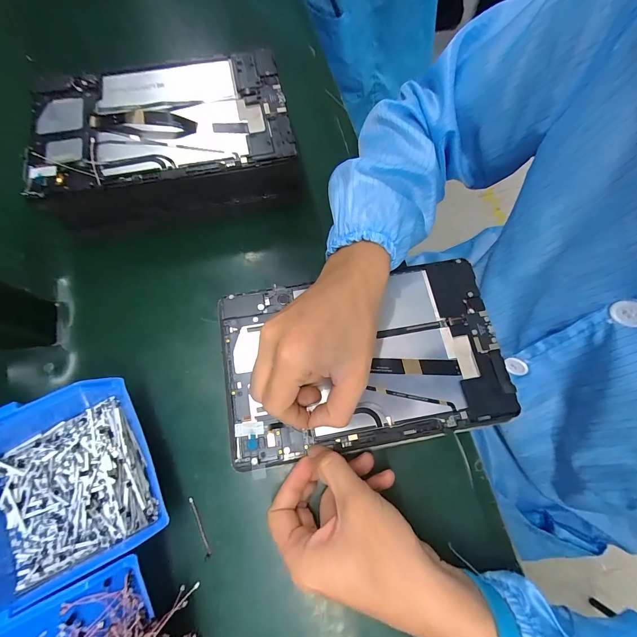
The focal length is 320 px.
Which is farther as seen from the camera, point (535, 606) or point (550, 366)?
point (550, 366)

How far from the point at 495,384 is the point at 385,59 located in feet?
2.804

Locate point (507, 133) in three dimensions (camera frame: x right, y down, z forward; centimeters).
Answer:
(15.9, -15.6, 27.0)

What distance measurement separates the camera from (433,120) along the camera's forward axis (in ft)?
0.941

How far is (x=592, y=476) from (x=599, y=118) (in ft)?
0.849

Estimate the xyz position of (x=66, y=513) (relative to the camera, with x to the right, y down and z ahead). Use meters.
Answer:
(-0.197, 0.152, 0.251)

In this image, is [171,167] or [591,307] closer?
[591,307]

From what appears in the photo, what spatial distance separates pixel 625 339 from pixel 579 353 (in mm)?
39

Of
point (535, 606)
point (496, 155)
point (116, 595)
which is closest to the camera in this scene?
point (535, 606)

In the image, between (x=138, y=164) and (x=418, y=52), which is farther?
(x=418, y=52)

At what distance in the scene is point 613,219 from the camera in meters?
0.214

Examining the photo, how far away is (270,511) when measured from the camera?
23.8 cm

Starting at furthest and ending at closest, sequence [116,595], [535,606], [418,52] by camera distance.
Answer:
[418,52] → [116,595] → [535,606]

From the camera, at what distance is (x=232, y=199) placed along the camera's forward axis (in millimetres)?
331

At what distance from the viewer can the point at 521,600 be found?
203mm

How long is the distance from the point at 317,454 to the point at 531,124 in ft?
0.995

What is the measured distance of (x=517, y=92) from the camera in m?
0.247

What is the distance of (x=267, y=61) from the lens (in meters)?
0.331

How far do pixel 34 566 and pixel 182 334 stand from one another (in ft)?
0.675

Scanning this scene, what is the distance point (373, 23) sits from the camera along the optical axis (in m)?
0.687

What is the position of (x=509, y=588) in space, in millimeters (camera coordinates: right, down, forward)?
(126, 179, 212)

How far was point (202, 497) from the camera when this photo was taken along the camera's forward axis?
0.270 meters

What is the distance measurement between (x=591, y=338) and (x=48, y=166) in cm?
46.2
